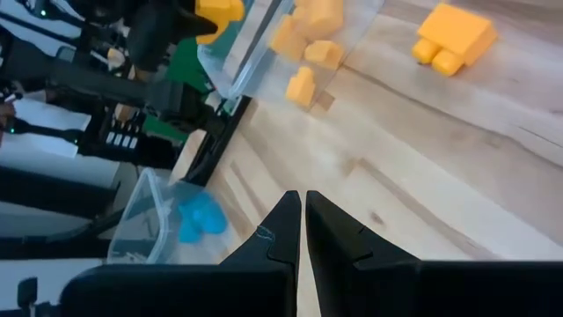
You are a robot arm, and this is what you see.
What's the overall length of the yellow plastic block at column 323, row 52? approx. 5.5 cm
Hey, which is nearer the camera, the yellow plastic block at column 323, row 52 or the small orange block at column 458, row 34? the small orange block
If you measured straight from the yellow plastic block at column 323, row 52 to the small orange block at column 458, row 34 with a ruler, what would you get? approx. 18.3 cm
